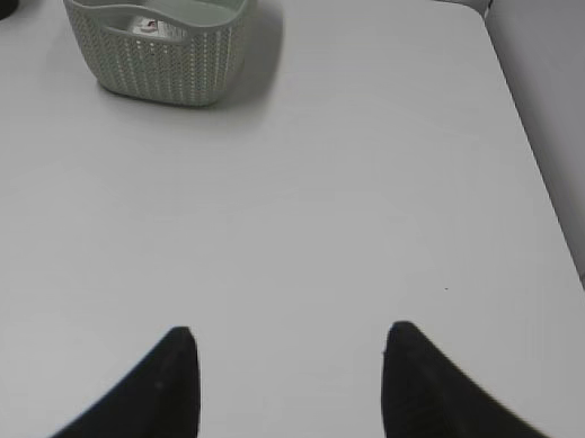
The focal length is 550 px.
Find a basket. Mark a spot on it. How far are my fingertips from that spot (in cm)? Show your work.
Where the fingertips would meet: at (296, 365), depth: about 12.1 cm
Basket: at (169, 51), depth: about 44.4 cm
Ahead = object depth - fingertip depth = 44.4 - 12.1 = 32.3 cm
Right of the fingertips: about -10.4 cm
Down from the fingertips: about -18.4 cm
Straight-line distance = sqrt(ahead^2 + right^2 + down^2) = sqrt(32.3^2 + (-10.4)^2 + (-18.4)^2) = 38.6 cm
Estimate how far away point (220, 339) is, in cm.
36.5
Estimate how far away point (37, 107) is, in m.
0.476
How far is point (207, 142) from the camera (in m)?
0.476
